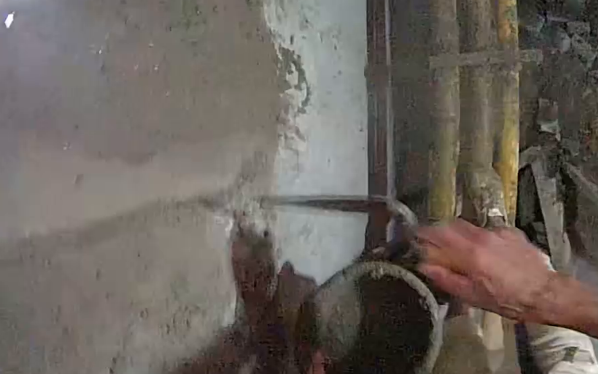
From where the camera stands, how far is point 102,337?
356 mm

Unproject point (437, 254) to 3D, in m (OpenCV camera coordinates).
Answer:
(0.134, 0.066, 0.384)

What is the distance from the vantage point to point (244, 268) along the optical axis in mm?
671

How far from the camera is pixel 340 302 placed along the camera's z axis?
0.683 meters

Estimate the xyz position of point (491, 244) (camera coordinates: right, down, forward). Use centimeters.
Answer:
(17.5, 5.3, 34.8)

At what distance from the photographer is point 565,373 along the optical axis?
0.422 meters

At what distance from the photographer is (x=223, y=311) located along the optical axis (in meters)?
0.607

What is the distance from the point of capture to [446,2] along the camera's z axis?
1195 millimetres

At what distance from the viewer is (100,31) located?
0.323 metres

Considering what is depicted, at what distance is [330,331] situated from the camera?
70.6 centimetres

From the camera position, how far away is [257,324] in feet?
2.302
